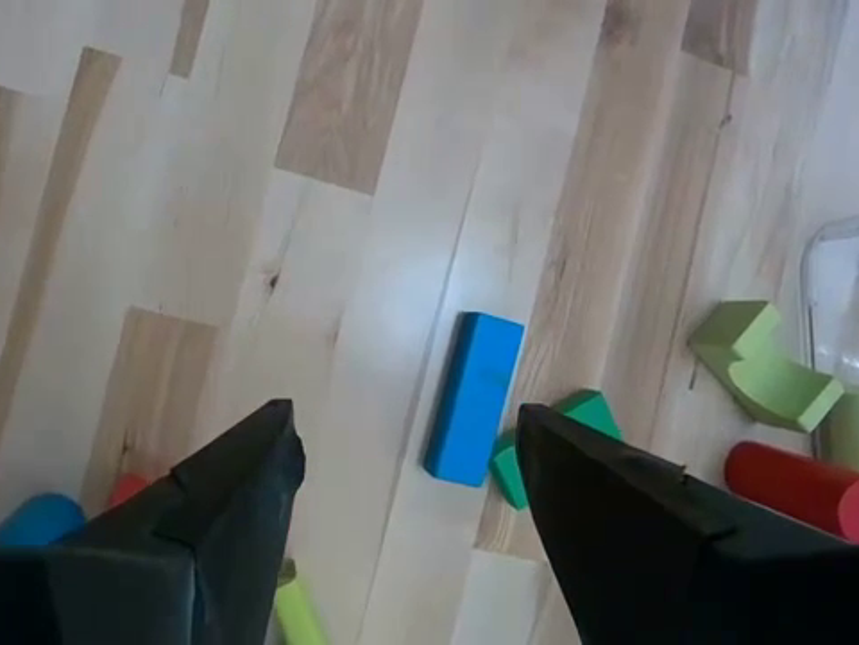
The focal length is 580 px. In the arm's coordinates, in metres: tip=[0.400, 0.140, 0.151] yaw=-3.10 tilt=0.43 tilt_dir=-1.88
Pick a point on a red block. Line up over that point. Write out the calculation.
Red block: pixel (827, 495)
Spot straight below the gripper: (329, 383)
Gap right in the picture ≈ 0.206 m
Gap up in the picture ≈ -0.047 m
Picture right, in the arm's axes = (cos(yaw), sin(yaw)) = (cos(-3.10), sin(-3.10)) = (-0.999, -0.042)
Picture up, in the arm's axes = (-sin(yaw), cos(yaw)) = (0.042, -0.999)
Move = gap right × picture right + gap up × picture up = 0.206 × (-0.999, -0.042) + (-0.047) × (0.042, -0.999) = (-0.208, 0.038) m
Target = tip + move = (0.400, 0.140) + (-0.208, 0.038) = (0.192, 0.178) m
Length of the move = √((-0.208)² + 0.038²) = 0.211 m
Already lined up (within 0.02 m)? 0.211 ≥ 0.02, so no
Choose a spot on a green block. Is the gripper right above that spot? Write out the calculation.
Green block: pixel (501, 463)
Spot straight below the gripper: (329, 383)
Gap right in the picture ≈ 0.076 m
Gap up in the picture ≈ -0.035 m
Picture right, in the arm's axes = (cos(yaw), sin(yaw)) = (cos(-3.10), sin(-3.10)) = (-0.999, -0.042)
Picture up, in the arm's axes = (-sin(yaw), cos(yaw)) = (0.042, -0.999)
Move = gap right × picture right + gap up × picture up = 0.076 × (-0.999, -0.042) + (-0.035) × (0.042, -0.999) = (-0.077, 0.032) m
Target = tip + move = (0.400, 0.140) + (-0.077, 0.032) = (0.323, 0.172) m
Length of the move = √((-0.077)² + 0.032²) = 0.083 m
Lined up (within 0.02 m)? 0.083 ≥ 0.02, so no
